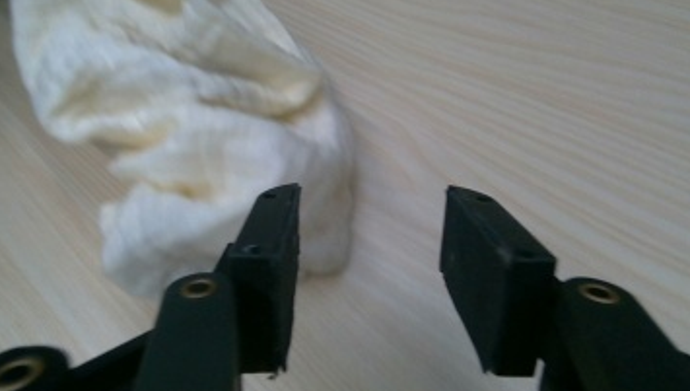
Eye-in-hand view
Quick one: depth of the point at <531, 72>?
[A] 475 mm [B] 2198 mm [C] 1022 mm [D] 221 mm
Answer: [D] 221 mm
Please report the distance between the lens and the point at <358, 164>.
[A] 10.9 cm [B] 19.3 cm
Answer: [B] 19.3 cm
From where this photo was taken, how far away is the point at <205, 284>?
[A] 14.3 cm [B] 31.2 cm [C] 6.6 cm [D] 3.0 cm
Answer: [C] 6.6 cm
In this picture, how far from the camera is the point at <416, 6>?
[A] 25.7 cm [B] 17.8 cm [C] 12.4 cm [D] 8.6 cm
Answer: [A] 25.7 cm
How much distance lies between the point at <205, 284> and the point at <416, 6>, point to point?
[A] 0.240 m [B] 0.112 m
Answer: [A] 0.240 m
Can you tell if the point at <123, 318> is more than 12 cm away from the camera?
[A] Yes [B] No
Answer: [A] Yes
